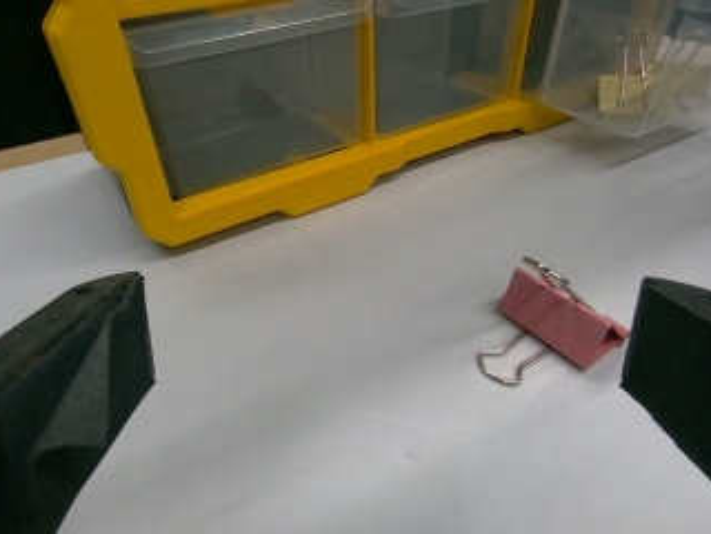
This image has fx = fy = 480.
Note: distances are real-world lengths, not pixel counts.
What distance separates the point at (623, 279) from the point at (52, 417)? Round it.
23 cm
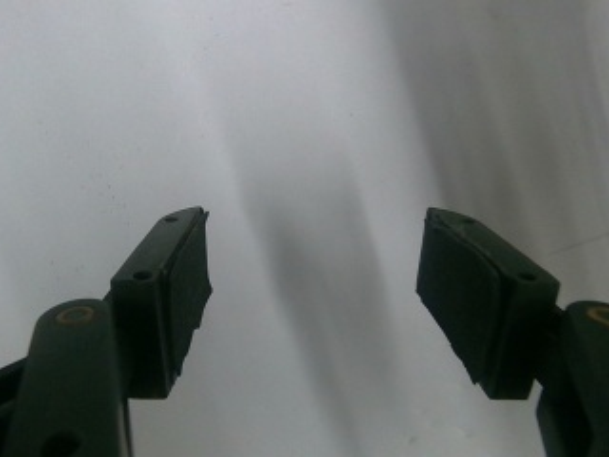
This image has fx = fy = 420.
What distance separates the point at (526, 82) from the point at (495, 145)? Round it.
2 cm
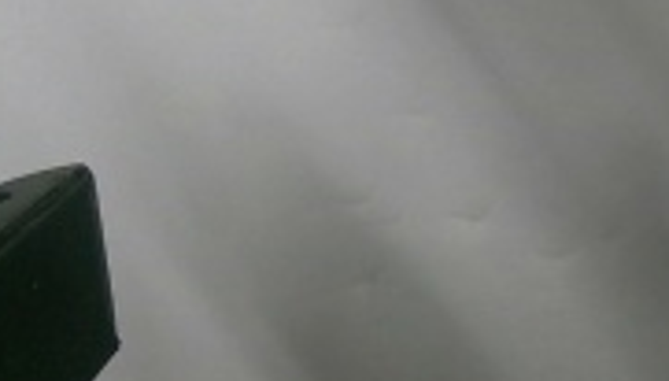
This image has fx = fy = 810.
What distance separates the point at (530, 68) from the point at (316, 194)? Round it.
4 cm
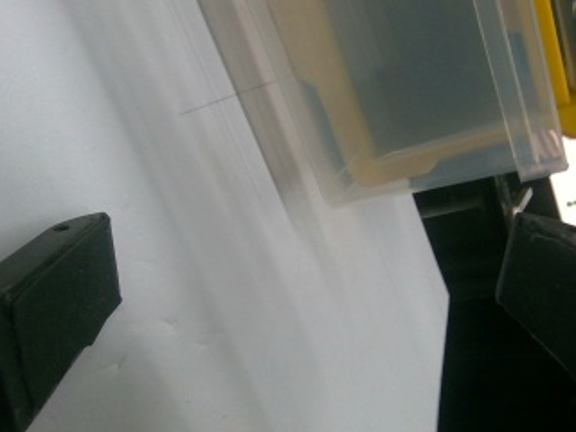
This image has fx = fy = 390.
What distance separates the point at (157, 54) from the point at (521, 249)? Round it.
12 cm
